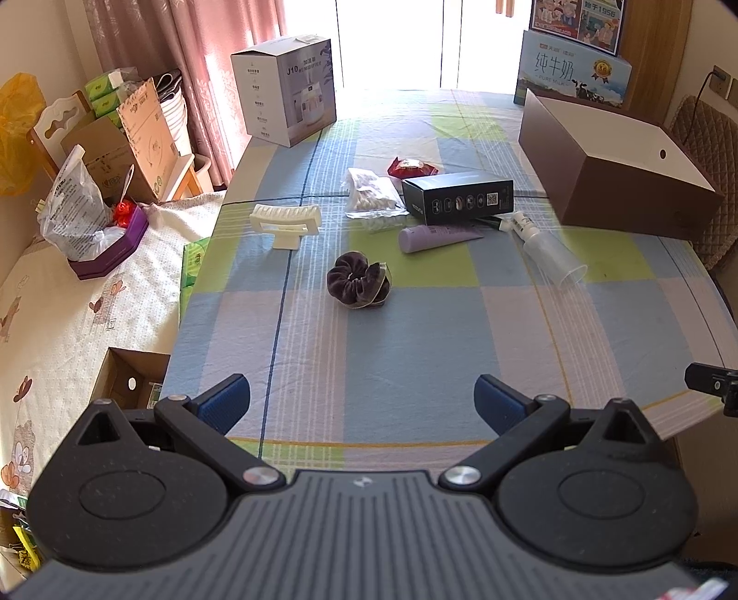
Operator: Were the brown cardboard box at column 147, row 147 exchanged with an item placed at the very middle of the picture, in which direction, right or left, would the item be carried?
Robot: left
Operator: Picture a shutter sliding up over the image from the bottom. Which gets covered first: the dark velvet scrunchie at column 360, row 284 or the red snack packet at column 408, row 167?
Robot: the dark velvet scrunchie
